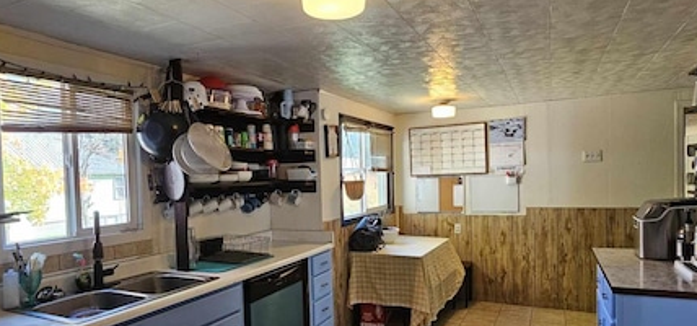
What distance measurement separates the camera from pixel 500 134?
460cm

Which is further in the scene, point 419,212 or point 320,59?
point 419,212

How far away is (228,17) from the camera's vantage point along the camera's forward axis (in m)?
1.95

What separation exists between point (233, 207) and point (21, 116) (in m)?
1.41

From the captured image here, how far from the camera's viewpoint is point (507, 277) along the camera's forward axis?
4.52 m

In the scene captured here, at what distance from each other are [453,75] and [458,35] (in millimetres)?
946

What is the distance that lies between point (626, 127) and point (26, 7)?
14.7ft

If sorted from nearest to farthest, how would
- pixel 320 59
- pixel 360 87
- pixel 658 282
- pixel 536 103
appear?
pixel 658 282
pixel 320 59
pixel 360 87
pixel 536 103

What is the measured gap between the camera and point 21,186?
81.2 inches

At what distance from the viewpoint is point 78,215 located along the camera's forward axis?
228cm

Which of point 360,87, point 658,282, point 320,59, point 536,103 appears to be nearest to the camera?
point 658,282

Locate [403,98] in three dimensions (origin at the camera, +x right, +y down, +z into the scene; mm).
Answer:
(496, -575, 4052)

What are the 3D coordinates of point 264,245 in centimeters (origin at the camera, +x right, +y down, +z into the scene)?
(-62, 62, 327)

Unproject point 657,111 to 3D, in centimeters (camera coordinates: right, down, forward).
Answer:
(277, -45, 399)

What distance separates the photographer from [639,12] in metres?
2.01

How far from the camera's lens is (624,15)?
2047 millimetres

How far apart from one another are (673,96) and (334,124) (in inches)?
118

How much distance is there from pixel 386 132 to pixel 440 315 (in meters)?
1.99

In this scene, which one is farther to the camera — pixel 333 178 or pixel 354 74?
pixel 333 178

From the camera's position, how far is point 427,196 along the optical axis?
194 inches

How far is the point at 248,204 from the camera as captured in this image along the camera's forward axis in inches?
130

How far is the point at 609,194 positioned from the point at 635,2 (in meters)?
2.79
